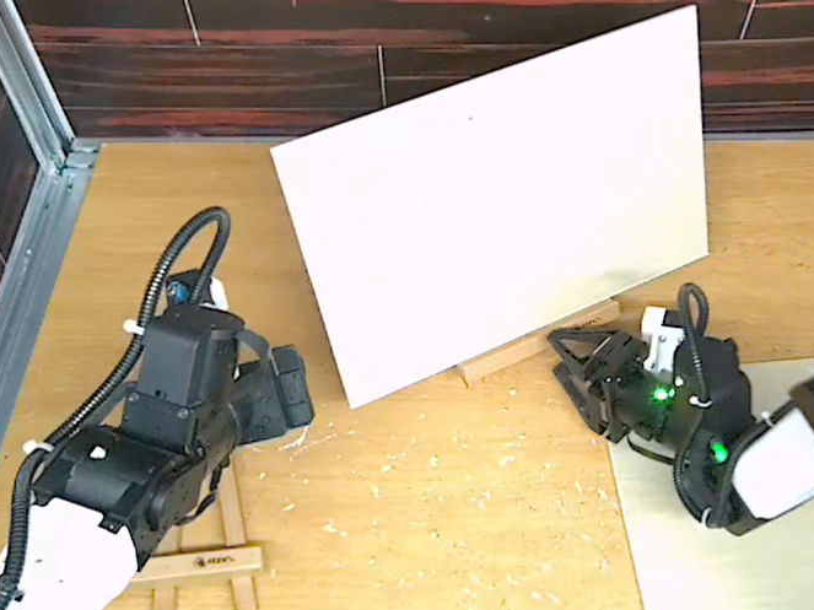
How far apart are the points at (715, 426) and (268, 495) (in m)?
0.447
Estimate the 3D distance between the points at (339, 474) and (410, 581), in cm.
13.1
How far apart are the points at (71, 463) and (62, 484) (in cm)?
1.5
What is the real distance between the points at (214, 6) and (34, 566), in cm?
72.3
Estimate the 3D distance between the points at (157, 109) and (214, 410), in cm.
68.9
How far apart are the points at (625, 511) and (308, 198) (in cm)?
44.4
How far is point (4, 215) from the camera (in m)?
1.131
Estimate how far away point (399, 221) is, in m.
0.812
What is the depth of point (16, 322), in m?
1.075
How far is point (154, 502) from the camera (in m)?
0.547
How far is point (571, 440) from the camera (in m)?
0.951
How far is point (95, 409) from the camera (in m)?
0.604
